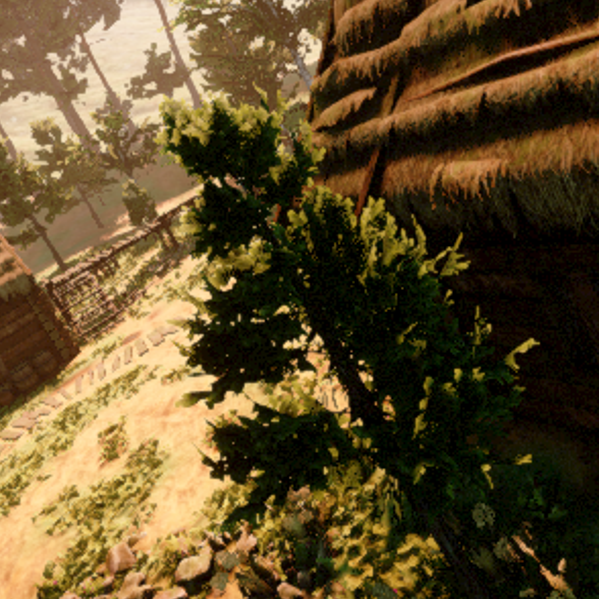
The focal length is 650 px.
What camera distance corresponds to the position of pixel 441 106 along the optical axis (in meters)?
7.06

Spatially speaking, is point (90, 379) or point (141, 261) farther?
point (141, 261)

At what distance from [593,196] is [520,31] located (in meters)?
2.05

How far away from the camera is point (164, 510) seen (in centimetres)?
1229

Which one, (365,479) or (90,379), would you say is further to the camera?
(90,379)

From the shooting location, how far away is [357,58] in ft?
29.0

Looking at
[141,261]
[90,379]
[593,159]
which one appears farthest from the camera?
[141,261]

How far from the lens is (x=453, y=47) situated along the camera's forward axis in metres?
7.34

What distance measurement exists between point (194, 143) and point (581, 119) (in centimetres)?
339

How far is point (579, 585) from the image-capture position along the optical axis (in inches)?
285

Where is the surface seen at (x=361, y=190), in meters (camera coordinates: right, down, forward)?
(0.75, -1.39, 8.04)

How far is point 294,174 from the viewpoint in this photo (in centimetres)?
625

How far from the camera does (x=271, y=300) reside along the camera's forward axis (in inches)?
244

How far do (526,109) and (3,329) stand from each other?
20118 millimetres

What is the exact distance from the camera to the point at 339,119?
29.1ft

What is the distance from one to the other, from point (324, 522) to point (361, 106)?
6016 millimetres

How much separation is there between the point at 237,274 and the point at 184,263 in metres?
19.7

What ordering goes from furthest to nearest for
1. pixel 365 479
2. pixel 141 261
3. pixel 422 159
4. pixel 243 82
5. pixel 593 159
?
pixel 243 82
pixel 141 261
pixel 365 479
pixel 422 159
pixel 593 159

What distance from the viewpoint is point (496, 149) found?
649 centimetres

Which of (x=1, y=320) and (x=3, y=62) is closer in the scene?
(x=1, y=320)

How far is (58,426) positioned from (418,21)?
13.8m

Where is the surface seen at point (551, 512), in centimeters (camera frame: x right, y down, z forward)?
(280, 233, 801)

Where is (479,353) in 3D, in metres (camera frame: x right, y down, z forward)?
(1.65, 0.45, 6.35)
